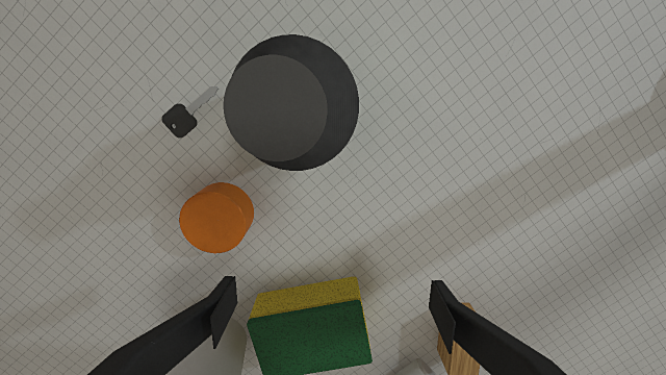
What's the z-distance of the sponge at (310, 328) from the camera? About 247mm.
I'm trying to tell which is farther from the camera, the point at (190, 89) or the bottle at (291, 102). The point at (190, 89).
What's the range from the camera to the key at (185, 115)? About 238mm.
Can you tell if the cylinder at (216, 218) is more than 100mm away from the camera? Yes.
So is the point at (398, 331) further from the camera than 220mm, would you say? Yes.
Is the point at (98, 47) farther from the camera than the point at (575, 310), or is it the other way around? The point at (575, 310).
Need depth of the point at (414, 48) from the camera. About 229mm.
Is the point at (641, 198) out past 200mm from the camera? Yes.
